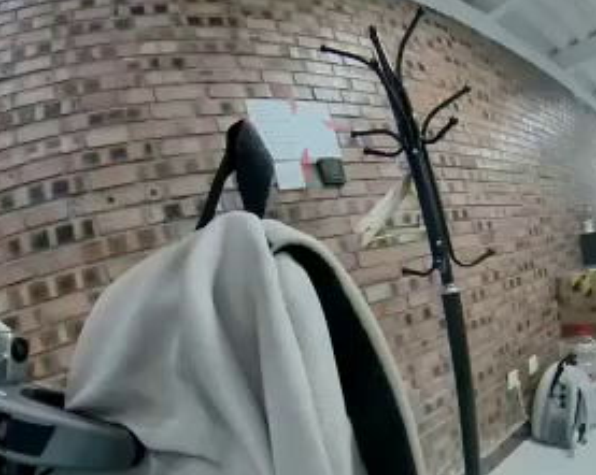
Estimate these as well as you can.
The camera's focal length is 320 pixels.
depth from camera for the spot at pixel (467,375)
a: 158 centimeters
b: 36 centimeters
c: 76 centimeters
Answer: c
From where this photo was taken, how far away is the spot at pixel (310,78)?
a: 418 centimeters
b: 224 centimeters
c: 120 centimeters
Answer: c
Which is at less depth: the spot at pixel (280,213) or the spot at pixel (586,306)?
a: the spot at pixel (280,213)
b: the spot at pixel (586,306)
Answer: a
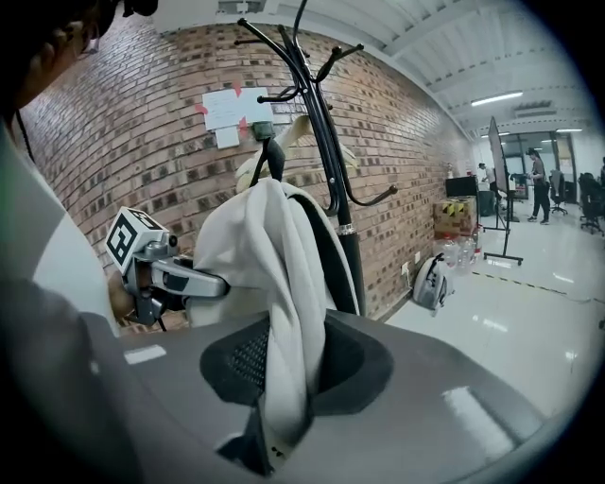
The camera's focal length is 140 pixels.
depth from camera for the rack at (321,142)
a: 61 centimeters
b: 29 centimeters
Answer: b
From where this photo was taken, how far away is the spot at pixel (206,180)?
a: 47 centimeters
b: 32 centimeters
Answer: a
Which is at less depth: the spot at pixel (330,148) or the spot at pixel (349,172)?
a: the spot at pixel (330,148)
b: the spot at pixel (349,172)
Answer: a
